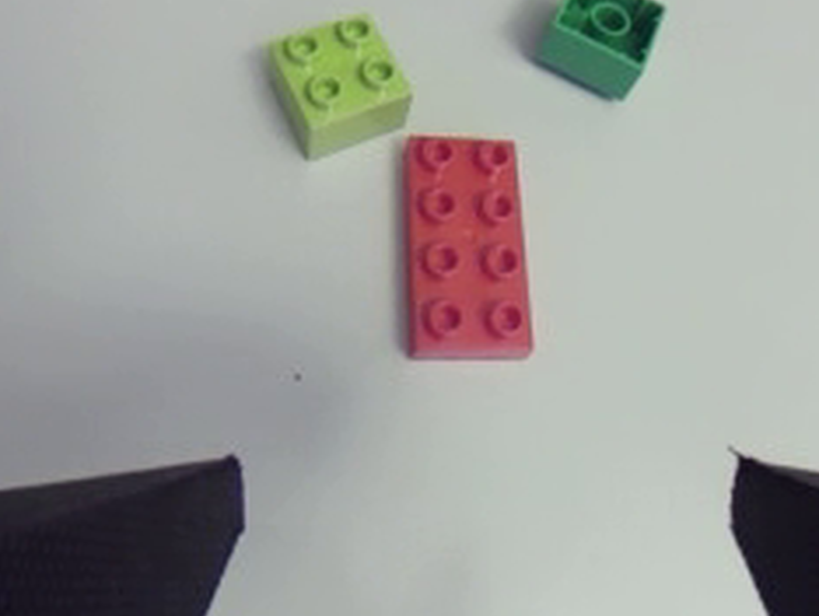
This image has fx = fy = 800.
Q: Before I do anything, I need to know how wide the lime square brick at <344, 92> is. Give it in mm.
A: roughly 32 mm
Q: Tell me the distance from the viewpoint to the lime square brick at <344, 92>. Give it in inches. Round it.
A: roughly 8 in
